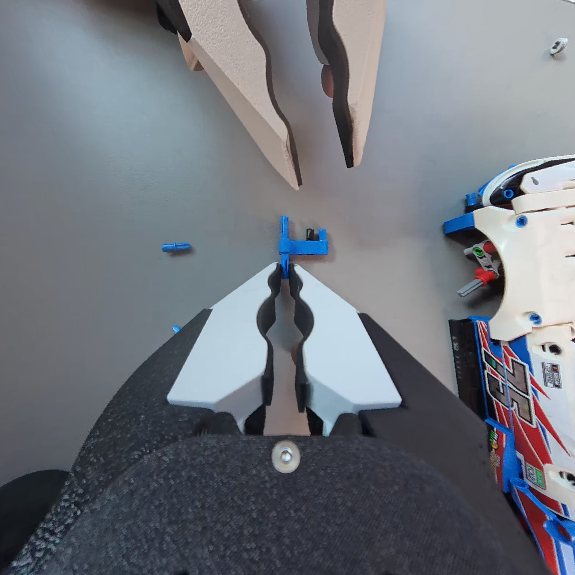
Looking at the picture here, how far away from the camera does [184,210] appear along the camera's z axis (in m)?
0.152

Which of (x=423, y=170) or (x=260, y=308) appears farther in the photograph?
(x=423, y=170)

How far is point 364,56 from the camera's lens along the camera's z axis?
0.289 feet

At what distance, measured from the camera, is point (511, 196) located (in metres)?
0.126

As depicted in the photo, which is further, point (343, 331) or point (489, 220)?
point (489, 220)

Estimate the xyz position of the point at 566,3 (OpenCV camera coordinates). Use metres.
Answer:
(0.192, -0.195, 0.166)

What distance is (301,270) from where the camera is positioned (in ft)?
0.405

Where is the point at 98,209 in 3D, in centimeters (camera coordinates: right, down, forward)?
(-11.6, -4.8, 14.9)

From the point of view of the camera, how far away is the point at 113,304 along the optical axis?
149 millimetres

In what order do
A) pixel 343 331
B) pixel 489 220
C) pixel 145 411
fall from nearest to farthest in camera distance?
pixel 145 411, pixel 343 331, pixel 489 220

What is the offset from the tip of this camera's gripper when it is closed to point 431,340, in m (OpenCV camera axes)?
(0.096, 0.050, 0.008)

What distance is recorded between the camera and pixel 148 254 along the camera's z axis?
15.0 centimetres

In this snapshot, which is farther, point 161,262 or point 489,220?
point 161,262

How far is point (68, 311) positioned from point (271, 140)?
0.510 ft

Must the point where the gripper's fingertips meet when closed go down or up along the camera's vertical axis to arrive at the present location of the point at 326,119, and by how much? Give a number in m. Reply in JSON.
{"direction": "up", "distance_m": 0.095}

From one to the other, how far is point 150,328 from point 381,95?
8.34 inches

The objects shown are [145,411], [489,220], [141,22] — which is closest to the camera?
[145,411]

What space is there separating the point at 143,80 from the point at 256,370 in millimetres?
191

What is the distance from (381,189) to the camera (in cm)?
15.9

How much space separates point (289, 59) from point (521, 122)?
16.2 cm

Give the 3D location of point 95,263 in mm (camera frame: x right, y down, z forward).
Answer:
(-118, -14, 148)

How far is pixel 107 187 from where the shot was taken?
5.87 inches

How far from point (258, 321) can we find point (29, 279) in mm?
156

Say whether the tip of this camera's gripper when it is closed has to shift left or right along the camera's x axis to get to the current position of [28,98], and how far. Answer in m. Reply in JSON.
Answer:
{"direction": "left", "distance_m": 0.157}

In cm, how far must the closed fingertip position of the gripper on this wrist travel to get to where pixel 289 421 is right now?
10.0

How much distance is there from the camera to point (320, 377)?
7.0cm

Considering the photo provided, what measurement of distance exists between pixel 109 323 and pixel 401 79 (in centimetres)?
24.5
